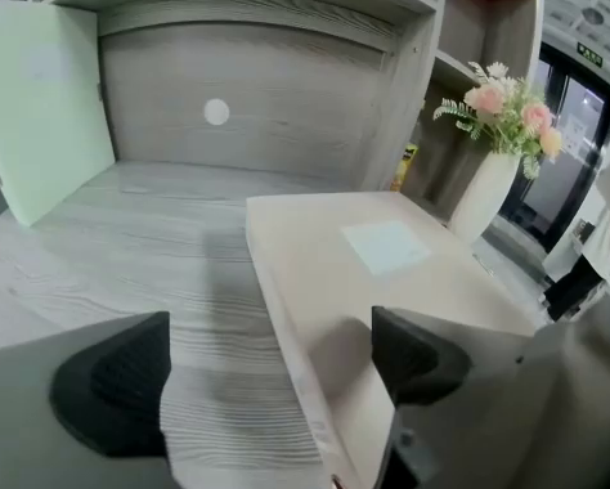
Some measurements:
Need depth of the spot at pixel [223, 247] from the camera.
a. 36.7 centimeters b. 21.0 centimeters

b

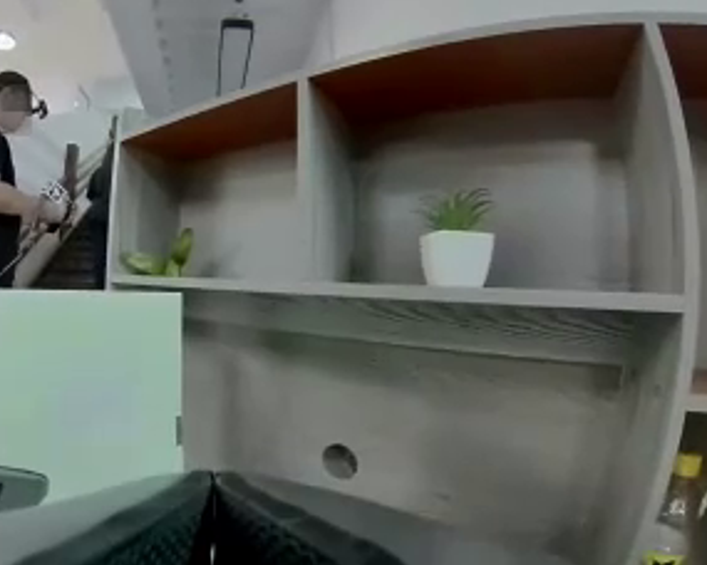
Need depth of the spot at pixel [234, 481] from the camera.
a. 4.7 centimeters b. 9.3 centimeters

b

